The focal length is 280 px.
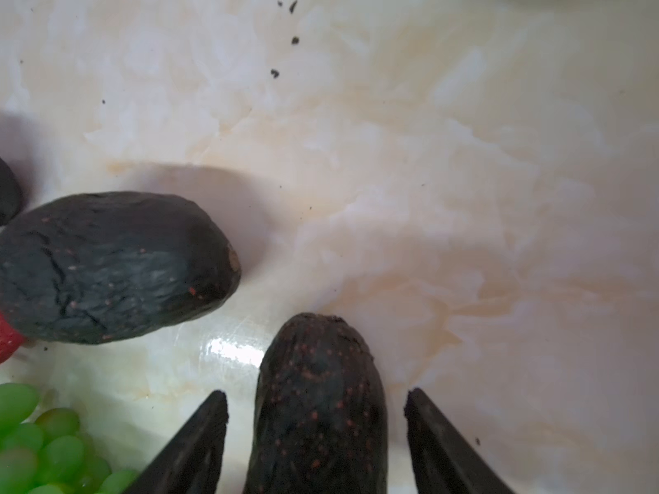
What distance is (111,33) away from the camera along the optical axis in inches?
5.36

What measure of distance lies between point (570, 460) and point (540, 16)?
0.151 m

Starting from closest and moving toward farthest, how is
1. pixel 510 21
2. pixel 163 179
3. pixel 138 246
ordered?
pixel 138 246, pixel 510 21, pixel 163 179

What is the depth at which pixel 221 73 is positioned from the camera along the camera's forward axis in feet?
0.414

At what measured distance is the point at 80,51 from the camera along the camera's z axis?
14.0 cm

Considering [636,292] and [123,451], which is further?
[123,451]

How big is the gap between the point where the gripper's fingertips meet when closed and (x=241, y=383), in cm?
4.8

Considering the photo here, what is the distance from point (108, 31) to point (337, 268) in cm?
16.4

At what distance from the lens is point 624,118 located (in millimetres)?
101

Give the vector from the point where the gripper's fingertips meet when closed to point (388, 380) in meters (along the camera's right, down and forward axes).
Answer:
(0.031, 0.001, 0.022)

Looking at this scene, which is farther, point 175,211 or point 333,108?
point 333,108

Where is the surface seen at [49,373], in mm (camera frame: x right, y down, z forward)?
(-157, 67, 146)

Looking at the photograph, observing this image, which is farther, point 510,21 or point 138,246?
point 510,21

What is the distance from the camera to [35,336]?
0.295 feet

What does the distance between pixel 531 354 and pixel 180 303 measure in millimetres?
127

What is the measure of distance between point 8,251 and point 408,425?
140mm

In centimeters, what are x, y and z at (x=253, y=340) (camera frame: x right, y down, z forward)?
(-3.5, 4.0, 12.5)

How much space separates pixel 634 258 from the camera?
0.333 feet

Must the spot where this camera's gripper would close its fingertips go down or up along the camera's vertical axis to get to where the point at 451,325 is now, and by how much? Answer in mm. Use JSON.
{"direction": "up", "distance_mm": 22}

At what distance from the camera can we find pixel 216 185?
0.418 ft

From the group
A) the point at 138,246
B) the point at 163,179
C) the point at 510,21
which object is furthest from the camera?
the point at 163,179

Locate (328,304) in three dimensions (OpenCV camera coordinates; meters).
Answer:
(-0.001, 0.023, 0.119)

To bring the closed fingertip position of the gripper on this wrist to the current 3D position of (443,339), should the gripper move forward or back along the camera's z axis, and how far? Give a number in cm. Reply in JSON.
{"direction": "forward", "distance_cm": 1.8}

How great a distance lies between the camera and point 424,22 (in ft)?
0.366

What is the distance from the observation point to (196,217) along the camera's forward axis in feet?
0.310

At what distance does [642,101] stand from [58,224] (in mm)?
198
